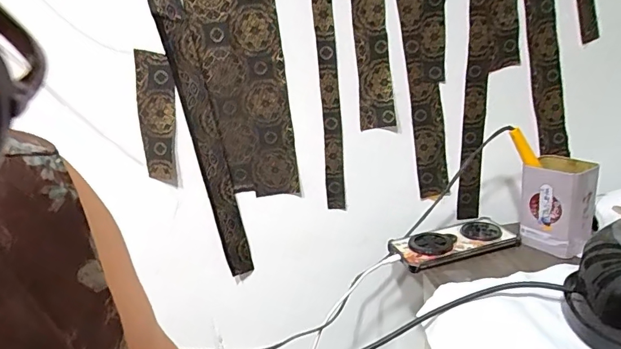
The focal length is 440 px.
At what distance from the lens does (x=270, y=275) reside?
0.664m

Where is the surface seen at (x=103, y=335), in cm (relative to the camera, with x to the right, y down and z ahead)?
(-11.6, 9.0, 24.5)

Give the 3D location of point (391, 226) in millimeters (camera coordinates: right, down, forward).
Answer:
(119, 76, 640)

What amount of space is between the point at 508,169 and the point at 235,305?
45.5cm

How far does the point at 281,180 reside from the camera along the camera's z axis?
2.053ft

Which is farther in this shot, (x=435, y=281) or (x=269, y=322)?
(x=269, y=322)

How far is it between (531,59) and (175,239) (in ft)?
1.831

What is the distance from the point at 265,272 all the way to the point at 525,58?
0.475 metres

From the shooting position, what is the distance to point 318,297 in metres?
0.665

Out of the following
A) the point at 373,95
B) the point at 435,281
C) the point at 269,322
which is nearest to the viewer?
the point at 435,281

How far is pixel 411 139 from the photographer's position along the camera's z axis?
0.631 meters

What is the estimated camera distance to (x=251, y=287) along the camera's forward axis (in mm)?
665

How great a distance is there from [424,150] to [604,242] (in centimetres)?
25.4

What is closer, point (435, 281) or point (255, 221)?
point (435, 281)

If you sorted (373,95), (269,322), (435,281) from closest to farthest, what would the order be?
(435,281), (373,95), (269,322)

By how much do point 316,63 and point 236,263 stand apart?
0.308 meters

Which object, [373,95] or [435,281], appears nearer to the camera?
[435,281]

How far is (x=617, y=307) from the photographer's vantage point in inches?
15.98

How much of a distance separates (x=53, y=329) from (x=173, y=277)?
457 millimetres

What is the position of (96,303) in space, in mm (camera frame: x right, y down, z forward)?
(-119, 72, 244)

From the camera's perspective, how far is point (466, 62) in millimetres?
617

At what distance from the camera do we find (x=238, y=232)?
641 millimetres

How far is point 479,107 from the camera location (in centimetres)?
61.7
